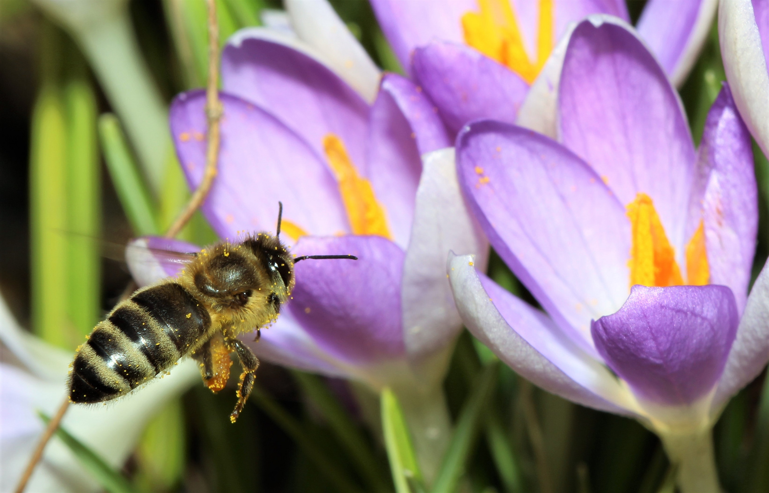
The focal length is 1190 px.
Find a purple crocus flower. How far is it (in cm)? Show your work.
Position in the image: (621, 249)
Edge pixels: (575, 29), (687, 490)
Size in pixels = sqrt((687 - 575)^2 + (490 - 29)^2) = 474 px
Actual size ≈ 2.5 cm
Distance from the camera = focal length * actual size / size in pixels = 1190 * 2.5 / 474 = 6.3 cm
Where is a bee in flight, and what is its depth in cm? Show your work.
Position in the image: (191, 322)
Edge pixels: (71, 390), (355, 257)
Size in pixels = sqrt((355 - 71)^2 + (390 - 257)^2) = 314 px
Actual size ≈ 1.7 cm
Distance from the camera = focal length * actual size / size in pixels = 1190 * 1.7 / 314 = 6.4 cm
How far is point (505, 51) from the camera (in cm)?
7.4
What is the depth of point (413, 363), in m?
0.07
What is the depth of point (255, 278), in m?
0.07
